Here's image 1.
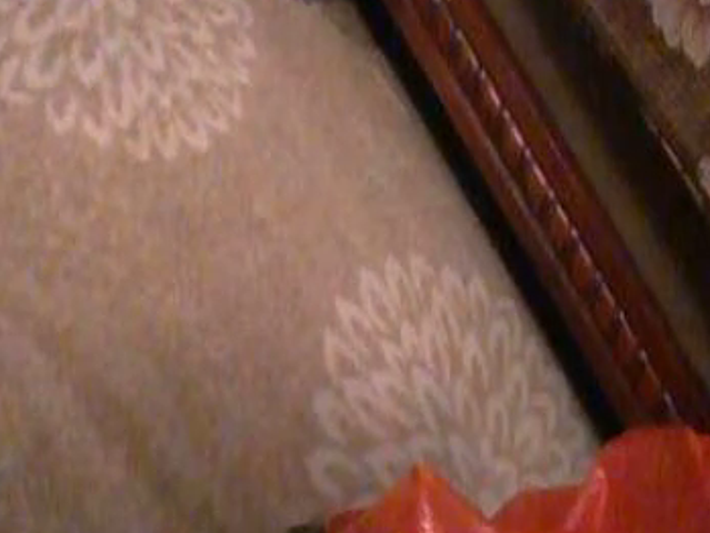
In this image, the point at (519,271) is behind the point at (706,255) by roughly 21 cm.
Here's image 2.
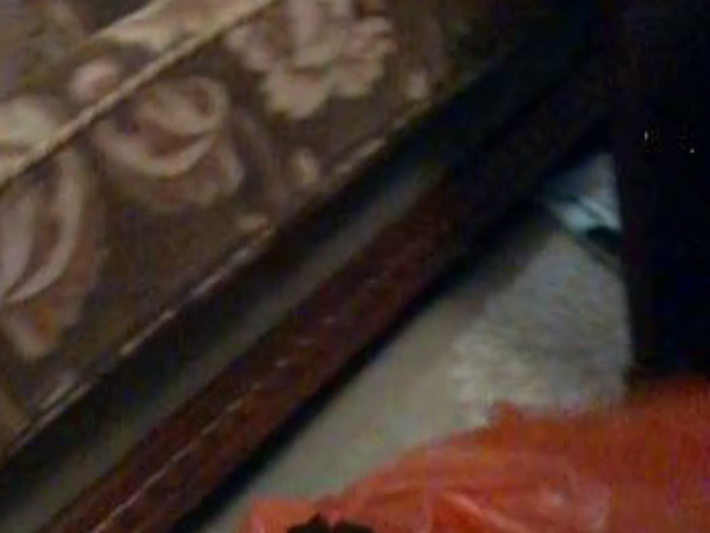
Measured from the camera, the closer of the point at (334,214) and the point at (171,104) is the point at (171,104).
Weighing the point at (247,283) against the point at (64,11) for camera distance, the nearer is the point at (247,283).
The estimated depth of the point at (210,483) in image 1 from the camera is 50 cm.
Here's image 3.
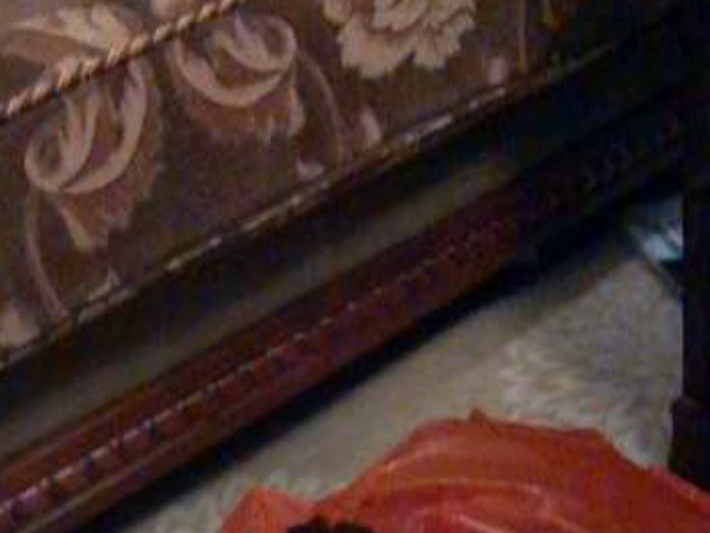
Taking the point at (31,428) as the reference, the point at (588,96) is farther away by 35 cm.
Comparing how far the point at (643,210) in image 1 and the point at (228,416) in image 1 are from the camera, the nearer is the point at (228,416) in image 1.
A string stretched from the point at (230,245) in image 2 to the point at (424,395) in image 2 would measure 36 cm.
